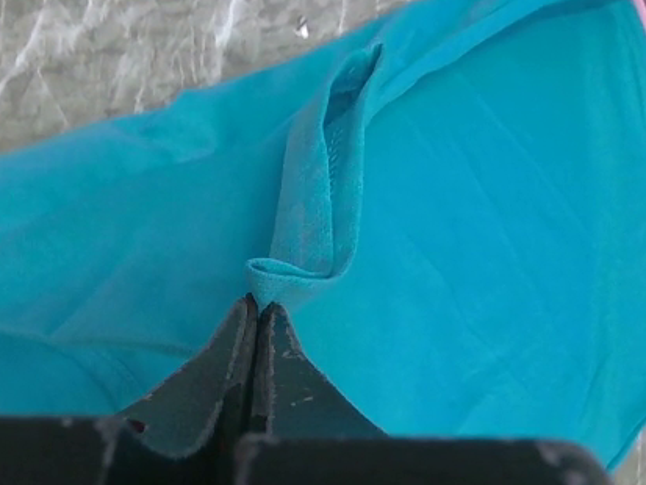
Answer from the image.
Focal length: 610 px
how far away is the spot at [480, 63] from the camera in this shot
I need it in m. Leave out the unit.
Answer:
0.427
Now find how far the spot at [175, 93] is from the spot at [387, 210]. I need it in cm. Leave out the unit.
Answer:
14.1
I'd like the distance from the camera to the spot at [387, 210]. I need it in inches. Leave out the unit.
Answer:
14.5
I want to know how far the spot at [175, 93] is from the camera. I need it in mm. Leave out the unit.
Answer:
305
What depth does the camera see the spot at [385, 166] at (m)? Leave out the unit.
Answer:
0.372
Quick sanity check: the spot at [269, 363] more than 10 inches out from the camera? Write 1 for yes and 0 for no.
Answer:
0
